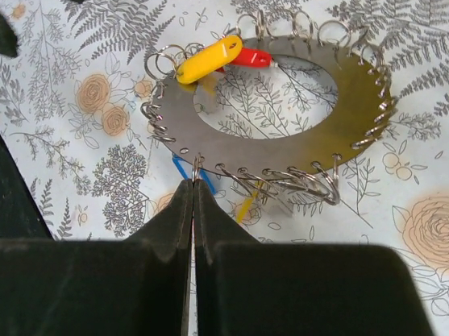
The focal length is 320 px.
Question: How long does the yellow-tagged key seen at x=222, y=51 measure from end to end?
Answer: roughly 0.046 metres

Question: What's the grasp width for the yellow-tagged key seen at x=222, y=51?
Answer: roughly 0.014 metres

